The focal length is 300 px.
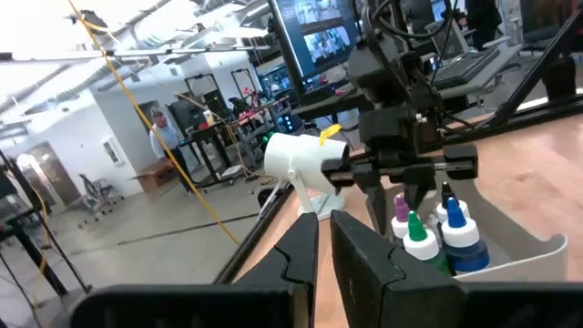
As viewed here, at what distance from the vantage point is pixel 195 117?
4.127 metres

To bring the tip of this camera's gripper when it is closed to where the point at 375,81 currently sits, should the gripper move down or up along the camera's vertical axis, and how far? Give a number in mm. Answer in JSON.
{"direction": "up", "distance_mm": 119}

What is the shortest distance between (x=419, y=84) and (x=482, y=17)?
10.978ft

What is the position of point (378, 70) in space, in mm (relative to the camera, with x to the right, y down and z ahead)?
(97, -111, 339)

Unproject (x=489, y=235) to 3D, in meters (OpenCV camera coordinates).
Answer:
(0.246, 0.086, 0.367)

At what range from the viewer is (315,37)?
1.319 metres

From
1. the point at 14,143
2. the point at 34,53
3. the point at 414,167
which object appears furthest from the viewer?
the point at 14,143

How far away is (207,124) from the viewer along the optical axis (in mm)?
4126

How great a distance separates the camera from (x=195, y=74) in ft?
16.721

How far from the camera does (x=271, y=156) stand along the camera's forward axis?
58.3cm

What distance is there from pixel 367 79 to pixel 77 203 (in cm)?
622.6

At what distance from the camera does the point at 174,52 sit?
4836 mm

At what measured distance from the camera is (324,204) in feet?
2.022

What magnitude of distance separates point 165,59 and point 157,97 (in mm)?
648

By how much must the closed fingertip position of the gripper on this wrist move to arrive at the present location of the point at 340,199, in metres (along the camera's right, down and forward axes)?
(0.087, 0.049, 0.512)

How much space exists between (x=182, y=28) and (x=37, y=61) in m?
1.987

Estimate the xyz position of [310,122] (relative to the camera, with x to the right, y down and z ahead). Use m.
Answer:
(0.080, -0.217, 1.449)

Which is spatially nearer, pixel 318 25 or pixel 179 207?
pixel 318 25

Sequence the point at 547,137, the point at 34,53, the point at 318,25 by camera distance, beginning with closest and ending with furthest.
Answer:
1. the point at 547,137
2. the point at 318,25
3. the point at 34,53

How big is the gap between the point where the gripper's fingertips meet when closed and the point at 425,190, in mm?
268

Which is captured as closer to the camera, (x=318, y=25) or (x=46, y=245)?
(x=318, y=25)

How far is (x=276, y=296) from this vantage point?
0.112ft

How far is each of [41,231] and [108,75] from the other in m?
3.459

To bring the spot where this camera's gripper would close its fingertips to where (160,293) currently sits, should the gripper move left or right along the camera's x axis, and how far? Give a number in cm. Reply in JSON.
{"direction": "left", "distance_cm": 2.6}

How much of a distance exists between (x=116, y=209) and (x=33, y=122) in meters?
1.912

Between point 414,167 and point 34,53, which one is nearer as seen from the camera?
point 414,167

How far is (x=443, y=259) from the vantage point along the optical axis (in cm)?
25.7
